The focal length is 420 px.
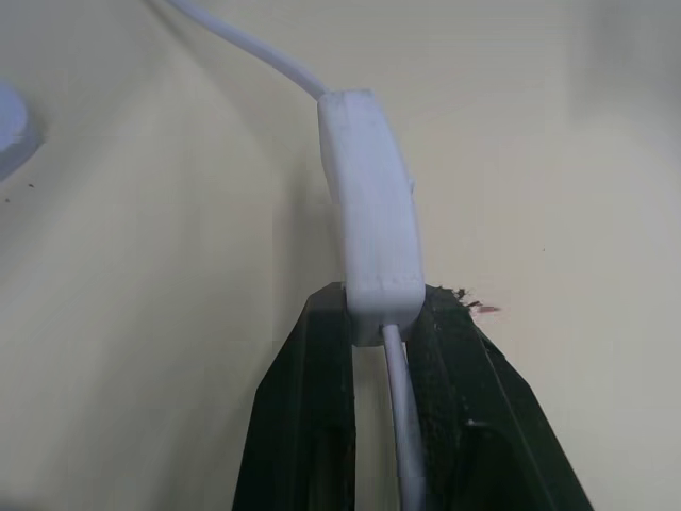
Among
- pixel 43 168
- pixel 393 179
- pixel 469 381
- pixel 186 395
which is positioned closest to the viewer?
pixel 469 381

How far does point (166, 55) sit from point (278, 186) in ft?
0.27

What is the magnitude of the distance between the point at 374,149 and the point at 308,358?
0.04 meters

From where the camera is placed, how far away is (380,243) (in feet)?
0.26

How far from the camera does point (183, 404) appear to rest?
0.360 ft

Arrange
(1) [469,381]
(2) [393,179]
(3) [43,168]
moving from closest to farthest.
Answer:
(1) [469,381], (2) [393,179], (3) [43,168]

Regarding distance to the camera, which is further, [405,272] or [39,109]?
[39,109]

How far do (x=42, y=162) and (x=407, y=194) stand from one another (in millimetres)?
136

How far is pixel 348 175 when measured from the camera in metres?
0.09

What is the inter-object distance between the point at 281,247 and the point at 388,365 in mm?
68

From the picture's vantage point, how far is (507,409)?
6.1cm

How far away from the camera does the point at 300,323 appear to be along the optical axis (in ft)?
0.26

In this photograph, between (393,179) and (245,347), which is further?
(245,347)

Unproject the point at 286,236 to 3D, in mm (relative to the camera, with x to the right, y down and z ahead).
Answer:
(-18, -7, 137)

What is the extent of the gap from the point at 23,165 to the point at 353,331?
13.7 cm

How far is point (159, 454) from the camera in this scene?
10.4 centimetres

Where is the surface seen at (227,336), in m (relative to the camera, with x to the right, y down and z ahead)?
(-0.032, 0.023, 0.119)

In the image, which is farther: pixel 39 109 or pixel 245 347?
pixel 39 109

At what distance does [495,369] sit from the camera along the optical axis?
67mm

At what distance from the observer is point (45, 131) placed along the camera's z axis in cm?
15.2

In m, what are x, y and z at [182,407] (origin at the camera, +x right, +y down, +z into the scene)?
(-0.041, 0.039, 0.109)

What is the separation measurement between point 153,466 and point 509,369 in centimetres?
8.8

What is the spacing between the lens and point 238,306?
124 mm
